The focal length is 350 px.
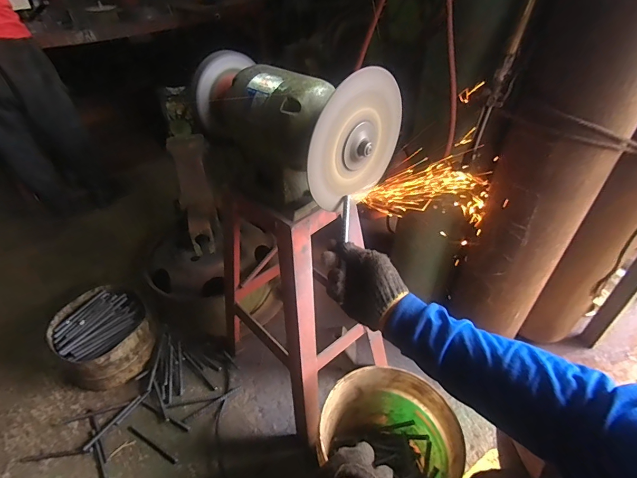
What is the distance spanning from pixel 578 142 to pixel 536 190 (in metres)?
0.133

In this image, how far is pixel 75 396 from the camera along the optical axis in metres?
1.084

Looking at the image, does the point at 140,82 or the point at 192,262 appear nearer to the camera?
the point at 192,262

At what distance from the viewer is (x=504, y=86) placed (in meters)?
0.764

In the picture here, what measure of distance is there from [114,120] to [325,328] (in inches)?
68.83

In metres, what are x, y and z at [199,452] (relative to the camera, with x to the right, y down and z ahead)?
(-0.334, 0.598, 0.966)

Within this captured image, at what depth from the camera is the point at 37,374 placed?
1.163m

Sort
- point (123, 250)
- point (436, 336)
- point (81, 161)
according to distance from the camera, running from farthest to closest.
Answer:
point (81, 161), point (123, 250), point (436, 336)

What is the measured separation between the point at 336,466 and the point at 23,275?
69.41 inches

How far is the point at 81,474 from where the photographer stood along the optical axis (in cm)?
91.1

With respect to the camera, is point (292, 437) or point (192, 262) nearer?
point (292, 437)

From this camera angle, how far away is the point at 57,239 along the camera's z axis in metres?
1.724

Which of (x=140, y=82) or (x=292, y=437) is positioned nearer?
(x=292, y=437)

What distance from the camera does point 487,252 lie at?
967 mm

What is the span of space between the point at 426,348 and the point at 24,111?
199.6cm

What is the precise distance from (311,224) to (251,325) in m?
0.409

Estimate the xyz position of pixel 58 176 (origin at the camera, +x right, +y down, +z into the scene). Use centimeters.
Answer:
(-134.2, -32.0, 176.2)

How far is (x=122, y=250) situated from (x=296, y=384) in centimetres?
122.1

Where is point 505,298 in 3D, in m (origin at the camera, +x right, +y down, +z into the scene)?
(0.523, 0.169, 1.022)

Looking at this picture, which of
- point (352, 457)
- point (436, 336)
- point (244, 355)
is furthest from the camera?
point (244, 355)

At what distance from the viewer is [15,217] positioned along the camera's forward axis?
5.923 feet

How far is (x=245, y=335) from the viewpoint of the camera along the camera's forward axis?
1.198 meters

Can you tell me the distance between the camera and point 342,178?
0.574m
